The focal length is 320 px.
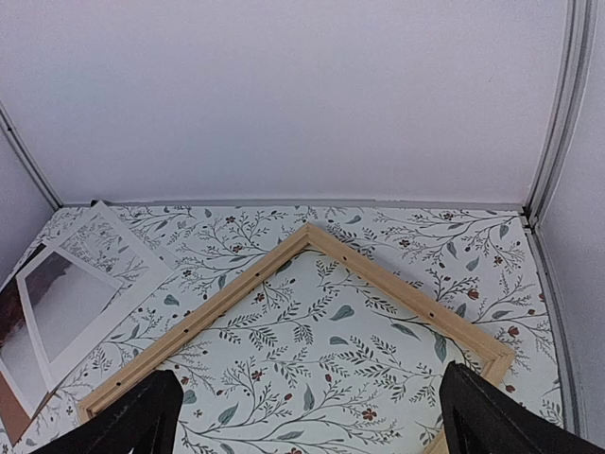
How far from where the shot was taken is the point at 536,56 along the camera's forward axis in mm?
313

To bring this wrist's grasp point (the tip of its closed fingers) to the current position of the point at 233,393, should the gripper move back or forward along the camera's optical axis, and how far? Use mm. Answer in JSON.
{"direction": "forward", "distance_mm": 246}

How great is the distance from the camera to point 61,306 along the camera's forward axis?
47.6 centimetres

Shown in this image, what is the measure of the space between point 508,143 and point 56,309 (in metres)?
0.834

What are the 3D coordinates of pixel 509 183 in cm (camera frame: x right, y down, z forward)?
(34.4, -7.0, 46.1)

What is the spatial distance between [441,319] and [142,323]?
415mm

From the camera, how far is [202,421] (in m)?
0.317

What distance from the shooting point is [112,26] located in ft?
1.288

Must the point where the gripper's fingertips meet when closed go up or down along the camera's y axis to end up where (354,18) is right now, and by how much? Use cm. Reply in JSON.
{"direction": "up", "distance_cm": 31.4}

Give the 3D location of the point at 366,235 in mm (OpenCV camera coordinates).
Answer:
(94, 16, 481)

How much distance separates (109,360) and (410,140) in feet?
1.831

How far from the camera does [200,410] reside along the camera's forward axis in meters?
0.326

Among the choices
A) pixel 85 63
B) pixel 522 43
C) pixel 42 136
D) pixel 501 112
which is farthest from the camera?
pixel 42 136

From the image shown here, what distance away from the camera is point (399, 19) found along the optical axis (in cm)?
33.5

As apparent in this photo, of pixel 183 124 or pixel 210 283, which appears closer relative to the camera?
pixel 210 283

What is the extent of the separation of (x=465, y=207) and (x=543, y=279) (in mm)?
174

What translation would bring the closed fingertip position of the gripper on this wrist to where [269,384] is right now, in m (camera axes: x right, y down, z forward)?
(-0.041, 0.132, 0.249)

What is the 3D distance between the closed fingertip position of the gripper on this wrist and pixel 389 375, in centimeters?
27.6

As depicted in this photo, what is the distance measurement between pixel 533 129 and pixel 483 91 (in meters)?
0.106

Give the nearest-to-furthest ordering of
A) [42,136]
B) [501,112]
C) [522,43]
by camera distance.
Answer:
[522,43] < [501,112] < [42,136]

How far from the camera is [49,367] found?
1.256 ft

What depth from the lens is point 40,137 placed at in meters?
0.606

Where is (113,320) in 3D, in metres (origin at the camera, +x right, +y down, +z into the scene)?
(-0.303, 0.151, 0.438)

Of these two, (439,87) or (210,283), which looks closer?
(439,87)

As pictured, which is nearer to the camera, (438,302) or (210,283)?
(438,302)

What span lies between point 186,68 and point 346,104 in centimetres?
25.2

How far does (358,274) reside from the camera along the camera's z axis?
413 millimetres
